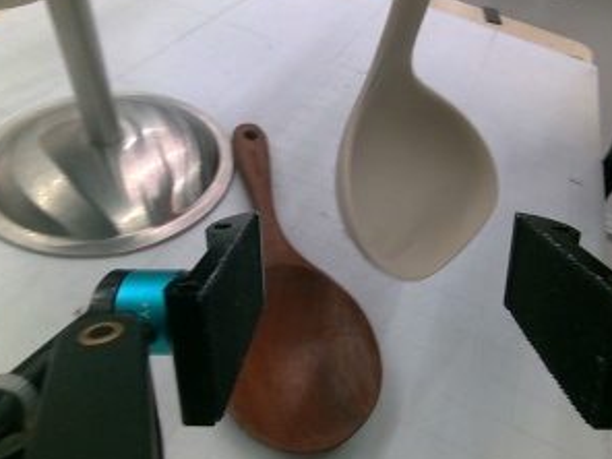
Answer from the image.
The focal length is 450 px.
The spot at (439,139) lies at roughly 0.188 meters from the camera.
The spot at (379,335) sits 0.231 meters from the camera.
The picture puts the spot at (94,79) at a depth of 0.241 meters.
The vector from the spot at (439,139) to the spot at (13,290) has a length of 0.212 meters.
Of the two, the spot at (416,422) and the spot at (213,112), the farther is the spot at (213,112).
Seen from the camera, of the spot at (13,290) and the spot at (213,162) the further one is the spot at (213,162).
